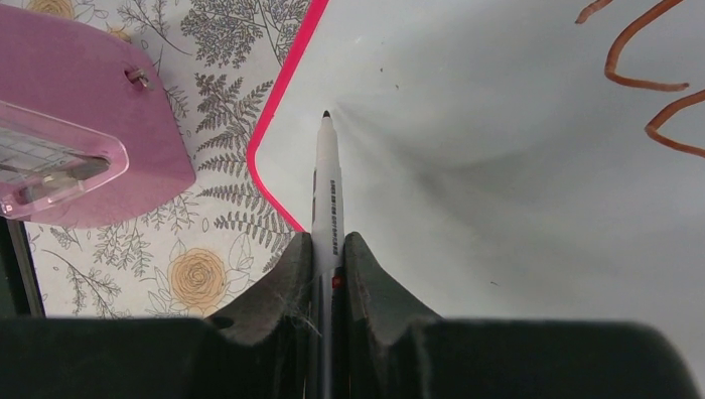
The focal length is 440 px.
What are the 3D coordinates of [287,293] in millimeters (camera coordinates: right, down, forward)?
(-14, 20, 92)

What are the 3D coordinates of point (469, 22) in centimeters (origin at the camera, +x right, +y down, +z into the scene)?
(3.7, -5.6, 13.7)

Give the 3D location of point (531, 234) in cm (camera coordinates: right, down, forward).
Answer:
(6.9, 1.3, 17.2)

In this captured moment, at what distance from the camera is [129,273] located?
289mm

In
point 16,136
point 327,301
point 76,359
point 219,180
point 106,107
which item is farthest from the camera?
point 219,180

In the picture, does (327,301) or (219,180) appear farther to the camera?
(219,180)

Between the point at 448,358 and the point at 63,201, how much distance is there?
252 mm

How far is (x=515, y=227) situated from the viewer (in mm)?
175

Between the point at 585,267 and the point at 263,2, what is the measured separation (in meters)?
0.248

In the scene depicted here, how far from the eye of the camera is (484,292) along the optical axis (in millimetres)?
204

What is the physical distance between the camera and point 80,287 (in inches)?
11.43

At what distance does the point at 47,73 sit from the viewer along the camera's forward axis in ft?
0.623

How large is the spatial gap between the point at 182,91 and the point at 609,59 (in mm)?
255

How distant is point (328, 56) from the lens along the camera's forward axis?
6.84 inches

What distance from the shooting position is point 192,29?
0.951 feet

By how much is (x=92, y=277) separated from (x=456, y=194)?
0.253 meters

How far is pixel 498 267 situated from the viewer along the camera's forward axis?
7.52 inches

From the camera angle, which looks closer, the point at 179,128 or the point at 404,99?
the point at 404,99

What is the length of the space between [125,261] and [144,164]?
0.091 metres

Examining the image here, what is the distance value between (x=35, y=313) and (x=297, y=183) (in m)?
0.221

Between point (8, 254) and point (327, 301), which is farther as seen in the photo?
point (8, 254)

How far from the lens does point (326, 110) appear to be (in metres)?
0.190

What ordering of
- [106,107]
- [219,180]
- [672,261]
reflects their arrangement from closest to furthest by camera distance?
[672,261] < [106,107] < [219,180]
